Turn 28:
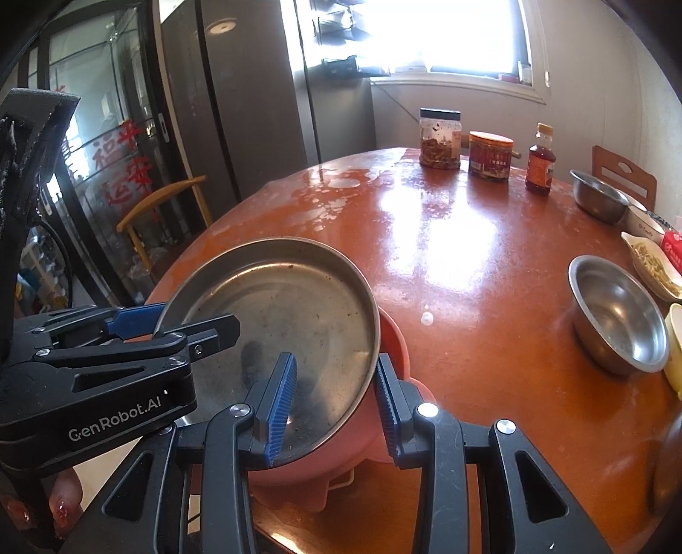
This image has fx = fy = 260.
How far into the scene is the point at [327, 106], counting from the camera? around 85.9 centimeters
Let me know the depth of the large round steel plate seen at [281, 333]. around 15.3 centimeters
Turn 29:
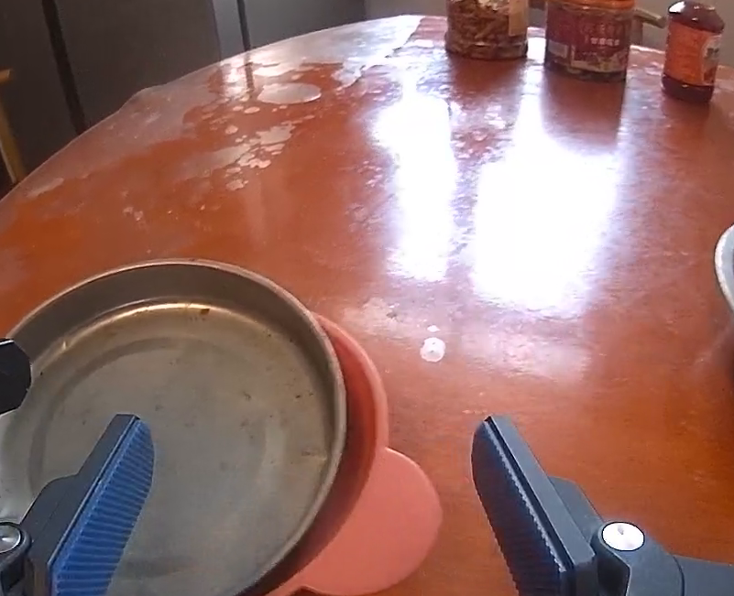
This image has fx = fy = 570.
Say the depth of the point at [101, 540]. around 8.4 centimeters
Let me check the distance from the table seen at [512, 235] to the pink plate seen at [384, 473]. around 19.4 centimeters
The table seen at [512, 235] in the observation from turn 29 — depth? around 31.3 centimeters
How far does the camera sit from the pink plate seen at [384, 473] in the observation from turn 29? around 15.6 centimeters
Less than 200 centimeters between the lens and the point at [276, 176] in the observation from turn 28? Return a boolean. true
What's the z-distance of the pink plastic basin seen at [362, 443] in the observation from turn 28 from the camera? around 10.5 centimeters
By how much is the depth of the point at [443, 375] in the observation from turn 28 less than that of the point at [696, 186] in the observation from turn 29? 19.0 centimeters
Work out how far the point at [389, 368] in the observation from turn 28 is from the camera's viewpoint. around 10.6 centimeters
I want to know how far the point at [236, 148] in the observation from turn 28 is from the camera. around 100.1 centimeters
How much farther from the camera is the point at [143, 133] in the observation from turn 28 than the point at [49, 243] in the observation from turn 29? 68.7 centimeters
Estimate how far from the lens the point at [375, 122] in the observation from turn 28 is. around 121.8 centimeters
